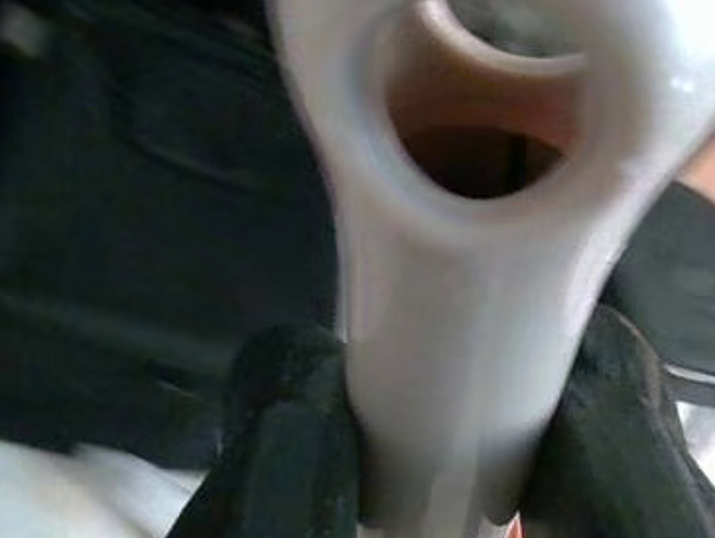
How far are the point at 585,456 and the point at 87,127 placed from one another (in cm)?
83.7

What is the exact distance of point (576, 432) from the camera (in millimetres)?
73

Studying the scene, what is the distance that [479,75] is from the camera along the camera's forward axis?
65mm

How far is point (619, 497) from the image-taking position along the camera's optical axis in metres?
0.06

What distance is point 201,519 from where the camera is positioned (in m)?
0.07

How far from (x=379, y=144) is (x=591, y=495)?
34mm

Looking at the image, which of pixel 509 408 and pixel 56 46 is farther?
pixel 56 46

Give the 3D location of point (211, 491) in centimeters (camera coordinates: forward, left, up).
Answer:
(7.1, 1.3, -2.0)

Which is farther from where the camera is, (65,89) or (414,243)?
(65,89)

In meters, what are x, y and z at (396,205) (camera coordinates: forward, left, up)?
(0.063, -0.003, 0.005)

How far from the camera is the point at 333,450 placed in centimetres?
7.5

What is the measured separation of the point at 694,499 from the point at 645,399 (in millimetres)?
14

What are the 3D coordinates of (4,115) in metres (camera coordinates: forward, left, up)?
(0.800, 0.341, 0.148)

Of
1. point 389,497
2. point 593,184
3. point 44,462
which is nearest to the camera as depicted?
point 593,184

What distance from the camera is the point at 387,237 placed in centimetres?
6.5

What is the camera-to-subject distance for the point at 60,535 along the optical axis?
809 millimetres

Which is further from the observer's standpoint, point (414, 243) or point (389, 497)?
point (389, 497)

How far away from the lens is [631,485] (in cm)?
6.5

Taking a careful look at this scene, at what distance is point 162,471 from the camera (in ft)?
2.96

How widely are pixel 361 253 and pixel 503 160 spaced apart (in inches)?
0.54

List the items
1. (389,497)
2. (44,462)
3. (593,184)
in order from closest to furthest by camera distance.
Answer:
(593,184) → (389,497) → (44,462)

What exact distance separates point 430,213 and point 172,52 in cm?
95.1

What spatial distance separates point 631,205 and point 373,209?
0.065ft
